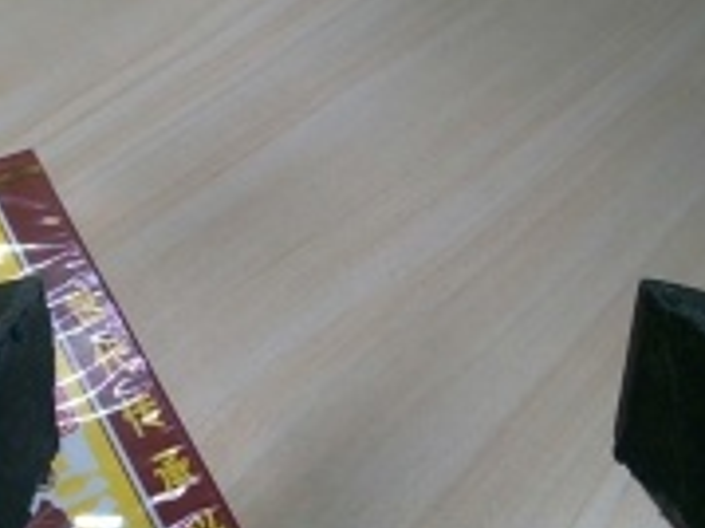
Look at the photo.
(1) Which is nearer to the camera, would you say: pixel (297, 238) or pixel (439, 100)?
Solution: pixel (297, 238)
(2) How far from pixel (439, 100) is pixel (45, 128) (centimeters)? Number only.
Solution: 10.1
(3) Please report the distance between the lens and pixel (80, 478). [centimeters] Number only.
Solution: 12.7
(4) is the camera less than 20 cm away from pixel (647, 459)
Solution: Yes.
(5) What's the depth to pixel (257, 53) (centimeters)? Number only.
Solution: 22.0
